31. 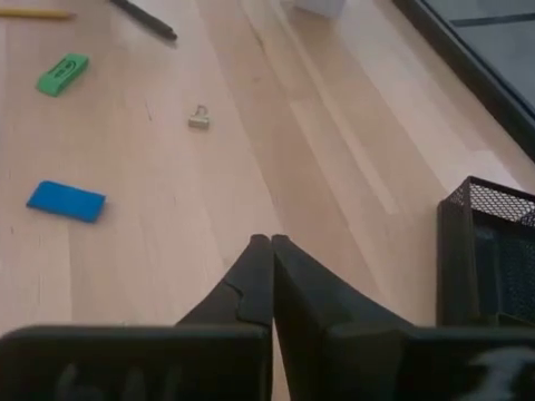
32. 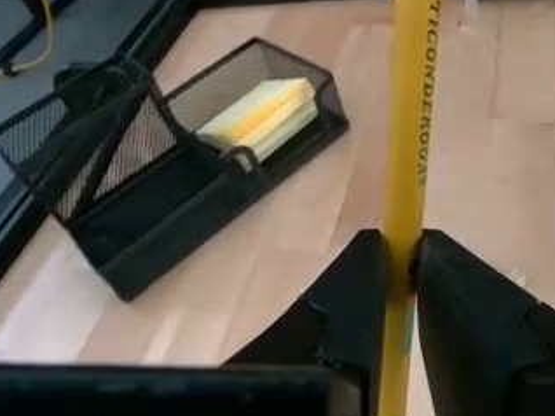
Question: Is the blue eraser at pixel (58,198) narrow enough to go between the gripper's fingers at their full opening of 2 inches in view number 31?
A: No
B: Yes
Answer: B

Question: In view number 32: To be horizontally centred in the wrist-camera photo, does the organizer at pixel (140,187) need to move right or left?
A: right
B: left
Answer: A

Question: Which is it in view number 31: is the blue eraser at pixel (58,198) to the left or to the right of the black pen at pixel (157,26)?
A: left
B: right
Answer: A

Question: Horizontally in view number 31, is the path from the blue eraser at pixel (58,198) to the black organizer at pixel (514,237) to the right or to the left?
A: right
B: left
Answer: A

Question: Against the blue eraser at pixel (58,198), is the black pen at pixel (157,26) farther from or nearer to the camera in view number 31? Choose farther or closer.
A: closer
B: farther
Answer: B

